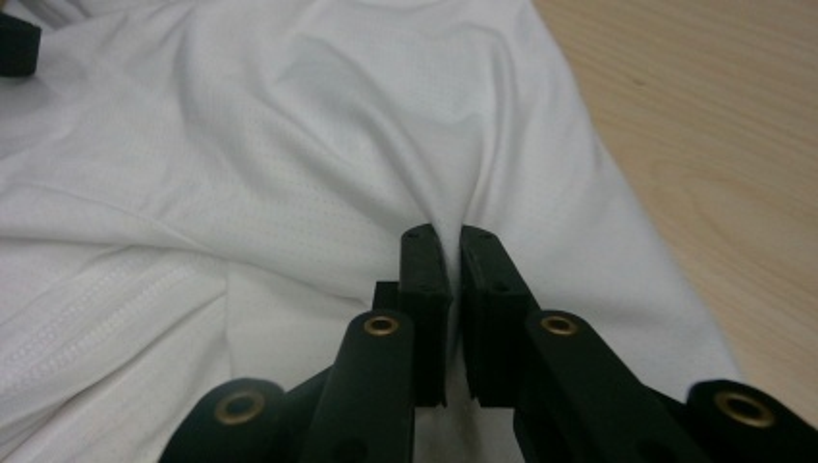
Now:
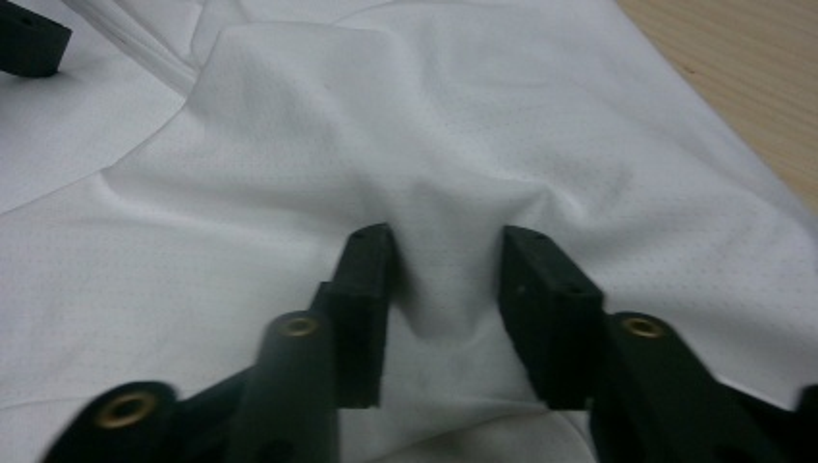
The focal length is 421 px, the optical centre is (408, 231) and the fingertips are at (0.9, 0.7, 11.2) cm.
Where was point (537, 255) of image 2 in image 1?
[475, 254]
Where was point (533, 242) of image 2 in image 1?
[477, 241]
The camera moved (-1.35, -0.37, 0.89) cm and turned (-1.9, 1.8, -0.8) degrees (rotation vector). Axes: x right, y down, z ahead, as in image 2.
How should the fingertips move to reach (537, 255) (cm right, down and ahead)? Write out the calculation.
Match in image 1: (475, 254)
Lens distortion: small
Without the rotation = (475, 254) rotated by (1.9, -1.8, 0.8) degrees = (461, 241)
Parallax in x = 461 - 537 = -76 px
Pixels from centre = 461 - 408 = 53 px
Depth = (focal length × move right - pixels from centre × move ahead) / parallax = (421 × (-1.35) - 53 × 0.89) / (-76) = (-568.35 - 47.17) / (-76) = -615.52 / (-76) = 8.1 cm
Right of the camera = (x - centre x) × depth / focal length = (537 - 408) × 8.1 / 421 = 2.5 cm
Down from the camera = (y - centre y) × depth / focal length = (255 - 231) × 8.1 / 421 = 0.5 cm
From the fingertips = (right, down, depth) - fingertips = (2.5, 0.5, 8.1) - (0.9, 0.7, 11.2) = (1.6, -0.2, -3.1) cm
Would closing now pinch that exact spot? maybe
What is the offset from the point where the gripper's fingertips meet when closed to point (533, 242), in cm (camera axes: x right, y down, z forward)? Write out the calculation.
Match in image 1: (477, 241)
Lens distortion: small
Without the rotation = (477, 241) rotated by (1.9, -1.8, 0.8) degrees = (463, 228)
Parallax in x = 463 - 533 = -70 px
Pixels from centre = 463 - 408 = 55 px
Depth = (focal length × move right - pixels from centre × move ahead) / parallax = (421 × (-1.35) - 55 × 0.89) / (-70) = (-568.35 - 48.95) / (-70) = -617.3 / (-70) = 8.8 cm
Right of the camera = (x - centre x) × depth / focal length = (533 - 408) × 8.8 / 421 = 2.6 cm
Down from the camera = (y - centre y) × depth / focal length = (242 - 231) × 8.8 / 421 = 0.2 cm
From the fingertips = (right, down, depth) - fingertips = (2.6, 0.2, 8.8) - (0.9, 0.7, 11.2) = (1.7, -0.5, -2.4) cm
Would closing now pinch that exact spot? maybe
